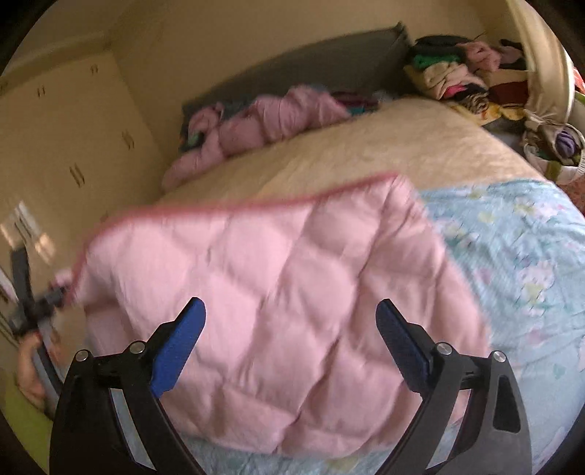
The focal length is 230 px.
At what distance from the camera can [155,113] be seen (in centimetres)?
200.3

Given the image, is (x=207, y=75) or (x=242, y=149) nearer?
(x=242, y=149)

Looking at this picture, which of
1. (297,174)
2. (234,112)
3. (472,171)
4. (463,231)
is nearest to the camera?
(463,231)

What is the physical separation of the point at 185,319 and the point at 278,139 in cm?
125.4

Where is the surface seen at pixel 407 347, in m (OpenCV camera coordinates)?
(0.047, 0.043, 0.074)

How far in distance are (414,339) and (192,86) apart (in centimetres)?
256.3

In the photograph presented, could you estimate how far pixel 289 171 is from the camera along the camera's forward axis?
0.748 metres

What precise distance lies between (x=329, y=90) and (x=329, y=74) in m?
0.474

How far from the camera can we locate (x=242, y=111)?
4.343ft

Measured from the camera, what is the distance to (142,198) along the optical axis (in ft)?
6.914

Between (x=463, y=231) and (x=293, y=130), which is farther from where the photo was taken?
(x=293, y=130)

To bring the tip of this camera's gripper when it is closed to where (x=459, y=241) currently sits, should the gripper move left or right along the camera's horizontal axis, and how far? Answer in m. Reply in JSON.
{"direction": "right", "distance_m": 0.263}

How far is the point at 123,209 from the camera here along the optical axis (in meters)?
1.880

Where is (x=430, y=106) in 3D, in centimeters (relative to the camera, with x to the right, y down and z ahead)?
(75.1, -72.0, 87.4)

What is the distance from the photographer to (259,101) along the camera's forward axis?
1109 mm

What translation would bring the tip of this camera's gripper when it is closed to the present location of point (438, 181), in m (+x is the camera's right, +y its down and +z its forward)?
(0.332, -0.170, 0.286)

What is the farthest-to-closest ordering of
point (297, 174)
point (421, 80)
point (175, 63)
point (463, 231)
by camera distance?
point (175, 63) → point (421, 80) → point (297, 174) → point (463, 231)

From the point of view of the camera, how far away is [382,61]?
1175mm

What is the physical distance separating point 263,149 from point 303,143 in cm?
31.6

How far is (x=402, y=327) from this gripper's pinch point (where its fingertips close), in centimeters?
6.6

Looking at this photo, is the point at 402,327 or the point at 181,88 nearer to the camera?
the point at 402,327

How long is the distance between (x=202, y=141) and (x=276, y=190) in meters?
1.059

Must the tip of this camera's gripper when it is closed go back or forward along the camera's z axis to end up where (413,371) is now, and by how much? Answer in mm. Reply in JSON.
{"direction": "back", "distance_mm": 63}

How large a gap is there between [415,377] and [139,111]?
3.222m

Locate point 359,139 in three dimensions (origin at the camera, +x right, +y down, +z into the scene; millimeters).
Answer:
(265, -389, 776)

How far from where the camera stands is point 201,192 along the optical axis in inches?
40.66

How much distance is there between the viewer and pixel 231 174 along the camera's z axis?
3.470ft
